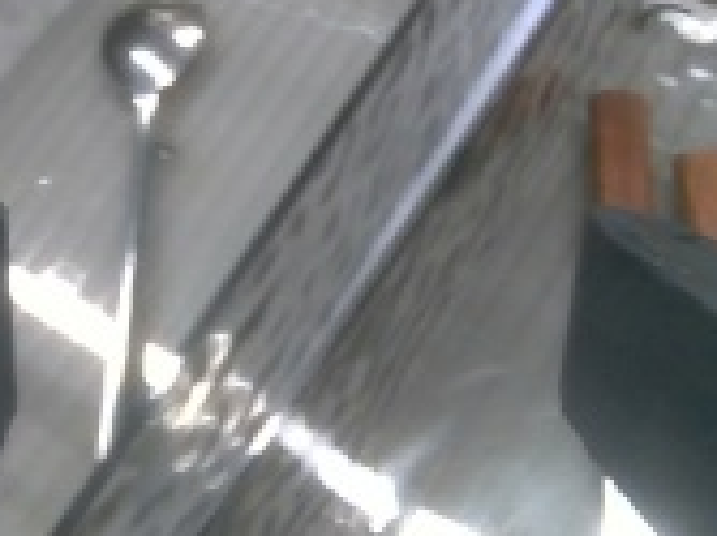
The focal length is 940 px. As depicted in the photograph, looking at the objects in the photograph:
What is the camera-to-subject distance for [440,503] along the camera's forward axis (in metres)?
0.243

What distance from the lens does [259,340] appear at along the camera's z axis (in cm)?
21.6

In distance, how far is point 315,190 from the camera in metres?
0.206

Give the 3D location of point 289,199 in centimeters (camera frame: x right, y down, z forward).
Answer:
(-1.5, -1.5, 19.7)

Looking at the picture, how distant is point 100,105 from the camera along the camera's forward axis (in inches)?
12.17

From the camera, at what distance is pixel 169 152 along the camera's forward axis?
0.298 m

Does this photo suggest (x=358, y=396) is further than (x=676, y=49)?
No

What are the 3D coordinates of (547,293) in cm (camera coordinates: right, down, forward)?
(5.1, 0.7, 27.0)

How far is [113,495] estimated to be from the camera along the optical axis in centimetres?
17.5

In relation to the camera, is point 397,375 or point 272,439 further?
point 397,375

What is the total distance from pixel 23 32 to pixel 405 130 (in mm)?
153

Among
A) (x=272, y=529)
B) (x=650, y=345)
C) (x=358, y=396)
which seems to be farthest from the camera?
(x=358, y=396)

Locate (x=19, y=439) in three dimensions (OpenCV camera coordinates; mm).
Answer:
(-94, 48, 252)

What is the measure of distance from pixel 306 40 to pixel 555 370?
0.456 feet

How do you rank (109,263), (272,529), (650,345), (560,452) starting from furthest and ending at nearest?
(109,263)
(560,452)
(272,529)
(650,345)

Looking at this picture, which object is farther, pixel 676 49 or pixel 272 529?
pixel 676 49

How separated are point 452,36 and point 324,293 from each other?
0.260 feet

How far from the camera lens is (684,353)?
8.4cm

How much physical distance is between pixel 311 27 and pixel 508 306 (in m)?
0.122

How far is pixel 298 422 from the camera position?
7.27 inches

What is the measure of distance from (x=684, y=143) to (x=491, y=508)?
12.7 cm

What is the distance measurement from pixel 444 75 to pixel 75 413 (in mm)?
141

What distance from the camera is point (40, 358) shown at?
0.866 ft
